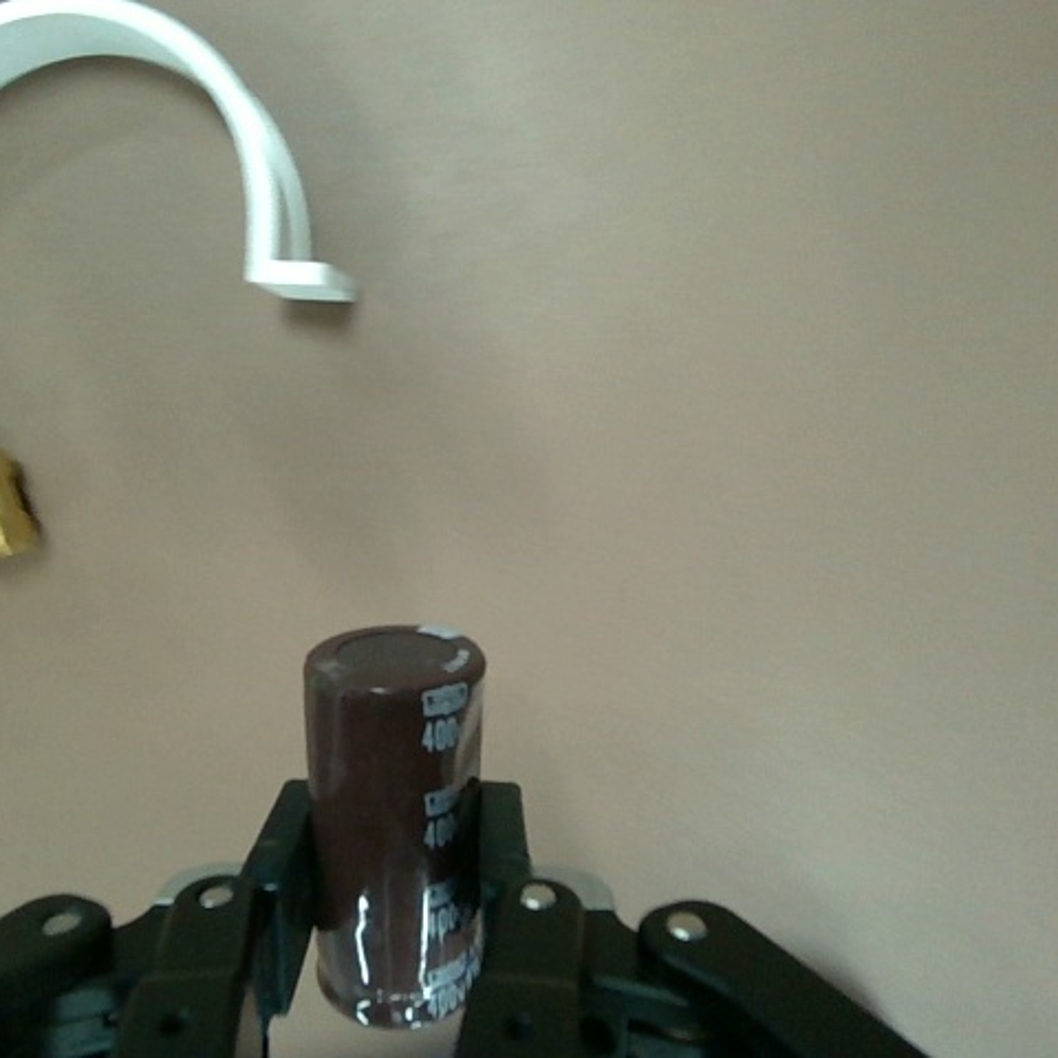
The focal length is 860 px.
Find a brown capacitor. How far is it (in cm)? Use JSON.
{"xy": [395, 818], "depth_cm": 13.0}
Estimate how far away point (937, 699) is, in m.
0.26
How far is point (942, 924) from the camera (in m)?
0.27
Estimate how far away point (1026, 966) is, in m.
0.26
